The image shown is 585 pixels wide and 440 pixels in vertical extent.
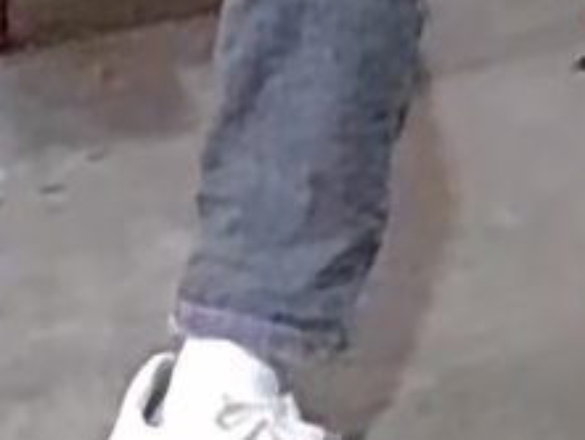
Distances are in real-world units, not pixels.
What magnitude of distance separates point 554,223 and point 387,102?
1.194 ft

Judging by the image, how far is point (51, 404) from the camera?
1.156 m

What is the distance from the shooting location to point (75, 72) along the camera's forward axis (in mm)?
1456

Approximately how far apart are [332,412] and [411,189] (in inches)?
8.40

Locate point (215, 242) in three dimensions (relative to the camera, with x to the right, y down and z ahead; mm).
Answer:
(-41, 12, 1009)

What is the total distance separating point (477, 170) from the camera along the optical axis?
4.463 ft

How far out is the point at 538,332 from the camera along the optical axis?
1.228 meters

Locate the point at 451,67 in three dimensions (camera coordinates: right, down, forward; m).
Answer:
(0.120, -0.116, 1.448)

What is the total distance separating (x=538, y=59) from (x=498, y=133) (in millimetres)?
112

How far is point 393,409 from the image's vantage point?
3.844ft

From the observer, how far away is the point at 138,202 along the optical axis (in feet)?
4.332

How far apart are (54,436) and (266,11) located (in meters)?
0.302

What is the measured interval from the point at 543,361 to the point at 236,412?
0.276m

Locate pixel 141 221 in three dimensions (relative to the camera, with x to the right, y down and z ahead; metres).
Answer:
(-0.103, 0.001, 1.296)

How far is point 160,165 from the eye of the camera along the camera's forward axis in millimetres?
1356

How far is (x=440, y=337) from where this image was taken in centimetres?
123.3

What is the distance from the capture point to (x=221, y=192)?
1.007m
